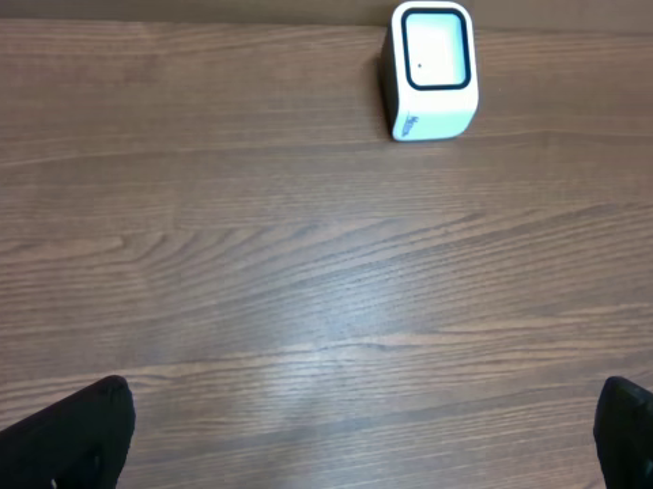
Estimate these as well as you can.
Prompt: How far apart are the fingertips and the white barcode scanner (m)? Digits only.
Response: 0.431

